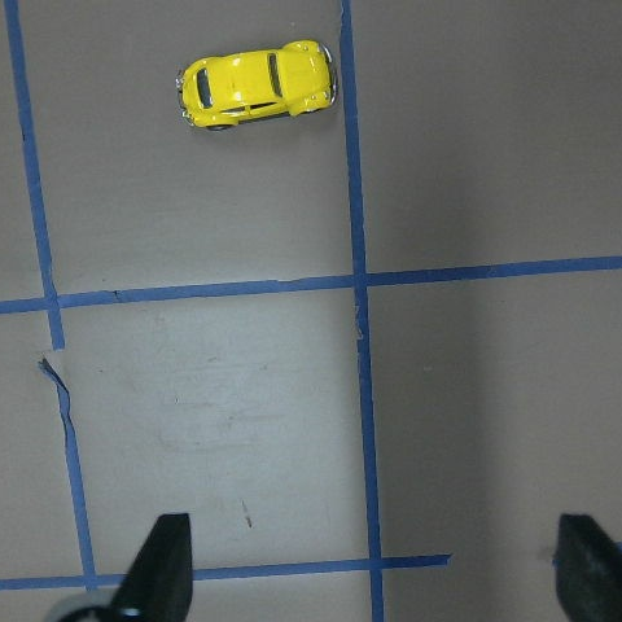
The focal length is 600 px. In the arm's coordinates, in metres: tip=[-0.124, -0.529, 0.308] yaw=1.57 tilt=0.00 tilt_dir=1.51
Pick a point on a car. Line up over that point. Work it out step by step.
Car: at (226, 91)
Spot straight below the gripper: (341, 340)
Error right in the image ~ -0.077 m
Error up in the image ~ 0.182 m
Image right, in the arm's axes = (cos(yaw), sin(yaw)) = (cos(1.57), sin(1.57)) = (0.001, 1.000)
Image up, in the arm's axes = (-sin(yaw), cos(yaw)) = (-1.000, 0.001)
Move = error right * image right + error up * image up = -0.077 * (0.001, 1.000) + 0.182 * (-1.000, 0.001) = (-0.182, -0.077) m
Target = tip + move = (-0.124, -0.529) + (-0.182, -0.077) = (-0.306, -0.606) m
Length of the move = sqrt((-0.182)**2 + (-0.077)**2) = 0.198 m
Already lined up (within 0.02 m)? 0.198 >= 0.02, so no
